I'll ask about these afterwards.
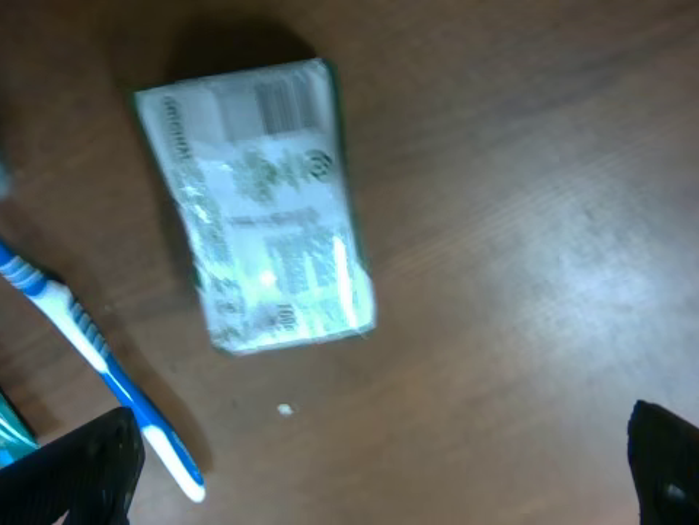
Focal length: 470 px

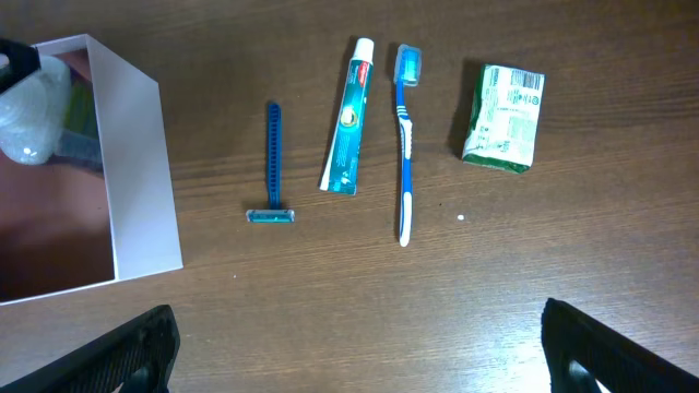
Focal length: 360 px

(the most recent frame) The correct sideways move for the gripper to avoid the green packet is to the left.
